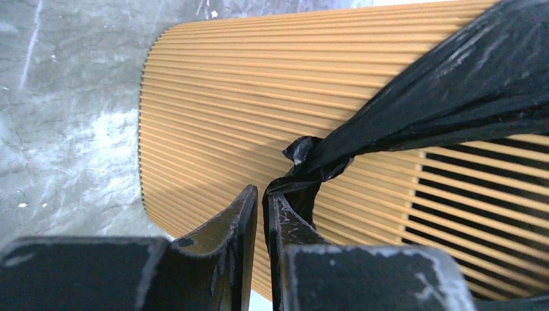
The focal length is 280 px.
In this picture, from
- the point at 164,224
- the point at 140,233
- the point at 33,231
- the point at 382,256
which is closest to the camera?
the point at 382,256

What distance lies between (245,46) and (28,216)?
0.548ft

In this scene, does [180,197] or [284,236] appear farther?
[180,197]

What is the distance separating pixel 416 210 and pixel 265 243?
8.5cm

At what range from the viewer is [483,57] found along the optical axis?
105mm

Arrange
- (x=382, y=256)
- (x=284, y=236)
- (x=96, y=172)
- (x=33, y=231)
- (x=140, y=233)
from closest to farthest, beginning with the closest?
(x=382, y=256) < (x=284, y=236) < (x=33, y=231) < (x=96, y=172) < (x=140, y=233)

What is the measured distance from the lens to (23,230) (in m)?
0.17

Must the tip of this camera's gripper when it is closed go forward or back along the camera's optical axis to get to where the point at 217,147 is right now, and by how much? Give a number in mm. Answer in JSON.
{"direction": "forward", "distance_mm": 26}

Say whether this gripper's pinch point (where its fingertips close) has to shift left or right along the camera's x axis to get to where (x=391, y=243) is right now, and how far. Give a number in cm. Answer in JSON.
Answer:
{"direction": "right", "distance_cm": 5.9}

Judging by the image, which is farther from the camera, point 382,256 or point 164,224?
point 164,224

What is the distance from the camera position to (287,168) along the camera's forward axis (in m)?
0.15

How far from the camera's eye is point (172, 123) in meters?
0.19

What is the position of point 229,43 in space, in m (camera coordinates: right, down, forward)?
(-0.028, -0.072, 0.175)

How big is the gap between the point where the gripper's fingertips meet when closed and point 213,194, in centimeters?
4.7

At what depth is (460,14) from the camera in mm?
116

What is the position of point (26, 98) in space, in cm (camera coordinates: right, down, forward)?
(-13.8, -3.3, 15.4)

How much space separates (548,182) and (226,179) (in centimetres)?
14.8

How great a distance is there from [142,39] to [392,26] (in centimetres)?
17.1

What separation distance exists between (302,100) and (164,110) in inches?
4.21

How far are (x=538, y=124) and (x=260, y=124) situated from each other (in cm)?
11.8

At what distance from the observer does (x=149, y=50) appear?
0.21 metres

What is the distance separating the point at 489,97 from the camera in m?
0.10

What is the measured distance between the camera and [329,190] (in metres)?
0.14

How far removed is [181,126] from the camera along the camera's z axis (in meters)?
0.19

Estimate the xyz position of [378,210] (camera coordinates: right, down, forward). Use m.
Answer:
(0.048, 0.024, 0.129)

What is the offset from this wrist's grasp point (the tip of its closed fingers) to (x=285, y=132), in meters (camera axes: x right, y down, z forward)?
(0.013, -0.031, 0.002)
